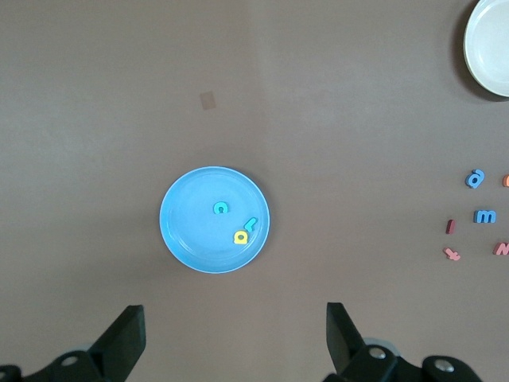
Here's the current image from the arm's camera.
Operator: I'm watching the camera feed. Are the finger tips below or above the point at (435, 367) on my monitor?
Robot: above
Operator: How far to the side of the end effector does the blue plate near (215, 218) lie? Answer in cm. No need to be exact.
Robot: left by 7
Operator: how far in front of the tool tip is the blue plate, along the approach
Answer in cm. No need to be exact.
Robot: 41
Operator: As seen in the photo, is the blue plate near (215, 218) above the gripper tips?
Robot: yes
